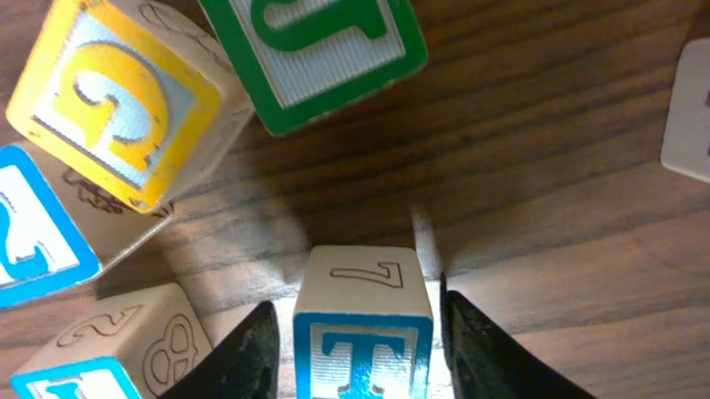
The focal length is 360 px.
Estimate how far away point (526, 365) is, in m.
0.060
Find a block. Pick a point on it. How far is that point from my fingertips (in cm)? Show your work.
Where the fingertips would meet: at (350, 329), depth ~ 9.5 cm
Block: at (363, 320), depth ~ 7.5 cm
Ahead = object depth - fingertip depth = 7.5 - 9.5 = -2.0 cm
Right of the fingertips ~ 0.3 cm
Down from the fingertips ~ -0.9 cm
Straight-line distance = sqrt(ahead**2 + right**2 + down**2) = sqrt((-2.0)**2 + 0.3**2 + (-0.9)**2) = 2.2 cm
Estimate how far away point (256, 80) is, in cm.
6.0
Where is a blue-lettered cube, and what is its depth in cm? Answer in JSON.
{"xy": [72, 231], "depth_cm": 7.1}
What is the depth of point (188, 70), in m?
0.060
